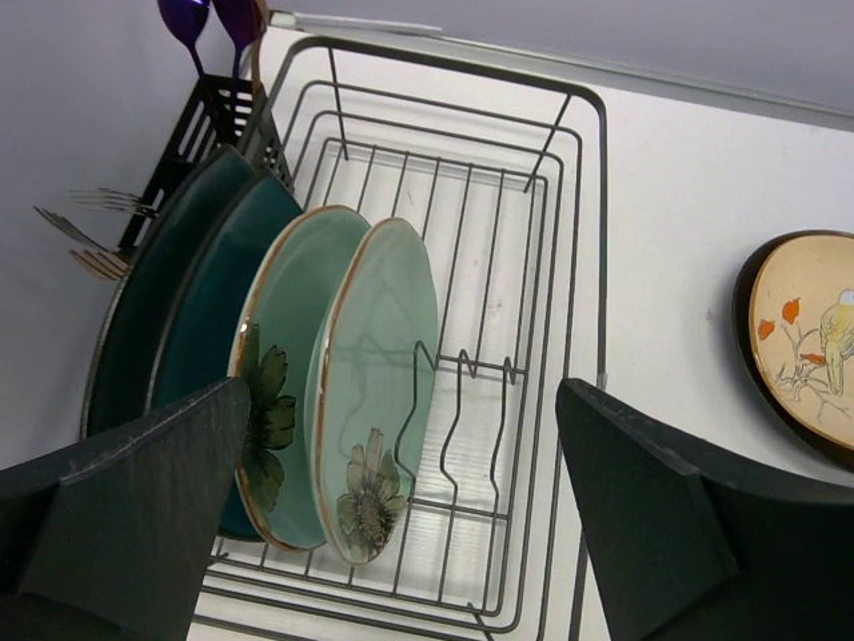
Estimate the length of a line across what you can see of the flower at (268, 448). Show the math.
Actual size ≈ 7.6 cm
Edges: (268, 351), (268, 510)
Size in pixels = 510 − 351 = 159 px
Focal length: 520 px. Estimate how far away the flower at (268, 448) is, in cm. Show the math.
Distance = focal length × actual size ÷ size in pixels = 520 × 7.6 ÷ 159 = 24.9 cm
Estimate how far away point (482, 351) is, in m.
0.434
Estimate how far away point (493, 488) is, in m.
0.391
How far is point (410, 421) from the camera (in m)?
0.344
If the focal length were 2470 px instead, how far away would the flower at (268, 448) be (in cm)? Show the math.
Distance = focal length × actual size ÷ size in pixels = 2470 × 7.6 ÷ 159 = 118.1 cm
